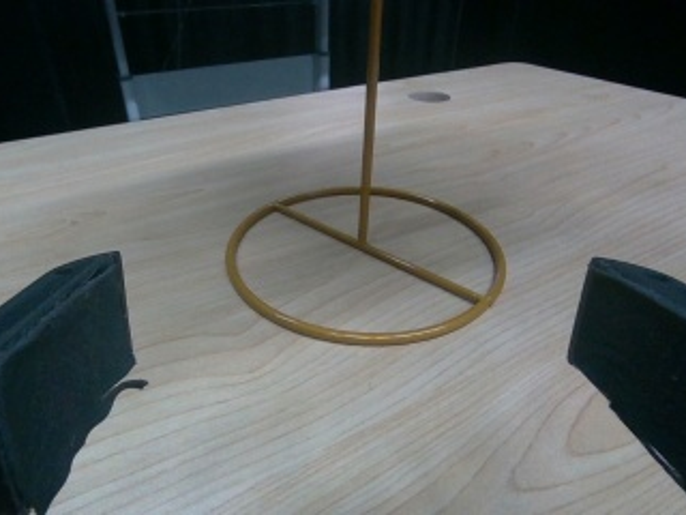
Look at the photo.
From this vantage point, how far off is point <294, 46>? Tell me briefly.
About 194 centimetres from the camera.

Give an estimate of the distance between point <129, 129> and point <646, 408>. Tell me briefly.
About 49 centimetres, straight-line.

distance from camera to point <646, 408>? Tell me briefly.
Maybe 8 centimetres.

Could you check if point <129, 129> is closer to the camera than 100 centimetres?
Yes

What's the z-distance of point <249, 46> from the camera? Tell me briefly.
183 centimetres, roughly.

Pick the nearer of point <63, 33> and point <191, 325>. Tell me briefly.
I'd say point <191, 325>.

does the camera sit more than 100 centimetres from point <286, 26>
Yes

